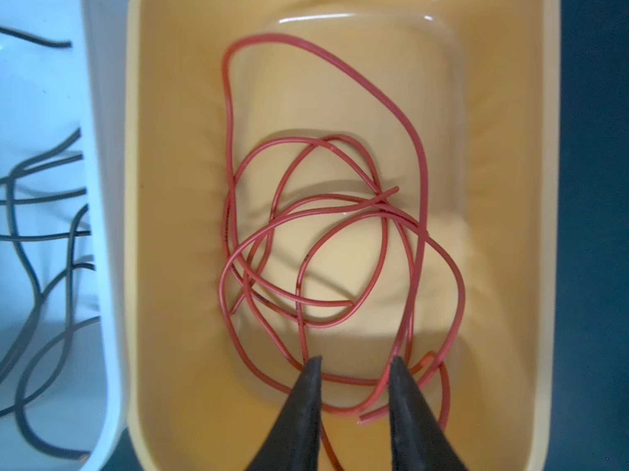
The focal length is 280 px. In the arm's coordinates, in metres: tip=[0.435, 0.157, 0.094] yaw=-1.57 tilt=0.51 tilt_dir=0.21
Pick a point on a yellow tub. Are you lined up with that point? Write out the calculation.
Yellow tub: pixel (452, 42)
Where the gripper would land: (365, 309)
Offset right in the image: about 0.050 m
Offset up in the image: about 0.142 m
Image right, in the arm's axes = (cos(yaw), sin(yaw)) = (cos(-1.57), sin(-1.57)) = (0.001, -1.000)
Image up, in the arm's axes = (-sin(yaw), cos(yaw)) = (1.000, 0.001)
Move = offset right * image right + offset up * image up = 0.050 * (0.001, -1.000) + 0.142 * (1.000, 0.001) = (0.142, -0.050) m
Goal = tip + move = (0.435, 0.157) + (0.142, -0.050) = (0.577, 0.107) m
Distance to move = sqrt(0.142^2 + (-0.050)^2) = 0.151 m
Lined up (within 0.02 m)? 0.151 >= 0.02, so no
